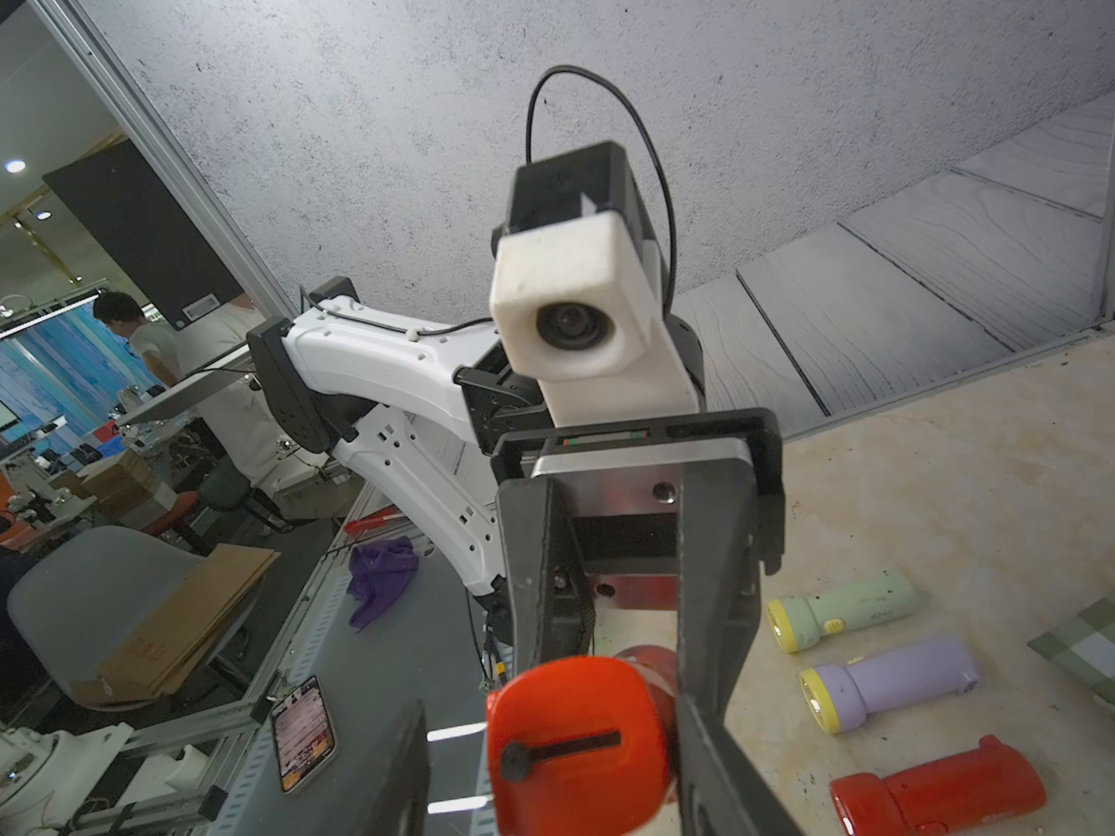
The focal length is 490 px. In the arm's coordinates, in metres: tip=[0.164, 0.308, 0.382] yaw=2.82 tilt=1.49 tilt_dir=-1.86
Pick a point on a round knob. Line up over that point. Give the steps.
Round knob: pixel (517, 761)
Going straight down, the gripper lands at: (557, 708)
Error right in the picture ≈ -0.009 m
Error up in the picture ≈ -0.006 m
Picture right, in the arm's axes = (cos(yaw), sin(yaw)) = (cos(2.82), sin(2.82)) = (-0.949, 0.316)
Picture up, in the arm's axes = (-sin(yaw), cos(yaw)) = (-0.316, -0.949)
Move = error right * picture right + error up * picture up = -0.009 * (-0.949, 0.316) + (-0.006) * (-0.316, -0.949) = (0.010, 0.003) m
Target = tip + move = (0.164, 0.308) + (0.010, 0.003) = (0.174, 0.311) m
Distance to move = sqrt(0.010^2 + 0.003^2) = 0.010 m
Lined up to begin with (within 0.02 m)? 0.010 < 0.02, so yes
